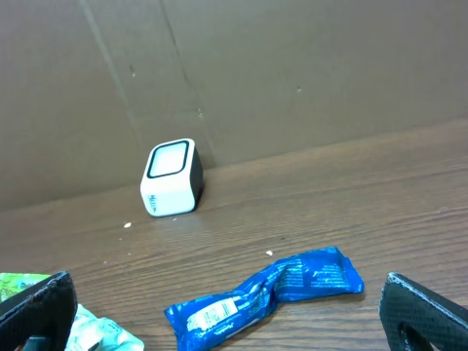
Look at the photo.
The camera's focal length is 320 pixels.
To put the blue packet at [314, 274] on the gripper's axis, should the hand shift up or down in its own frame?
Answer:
down
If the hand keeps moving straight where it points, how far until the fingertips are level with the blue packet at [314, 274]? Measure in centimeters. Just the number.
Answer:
16.1
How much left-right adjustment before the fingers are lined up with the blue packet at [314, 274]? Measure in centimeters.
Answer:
8.2 to the right
